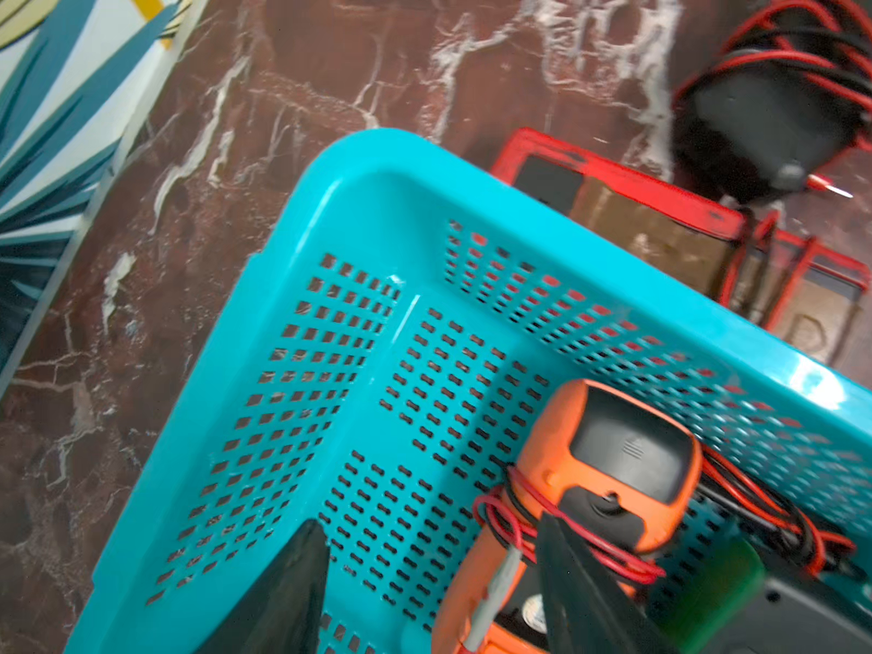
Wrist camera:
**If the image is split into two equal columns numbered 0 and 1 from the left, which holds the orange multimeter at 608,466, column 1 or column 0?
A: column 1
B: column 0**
A

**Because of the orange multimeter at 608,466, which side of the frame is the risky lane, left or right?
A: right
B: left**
A

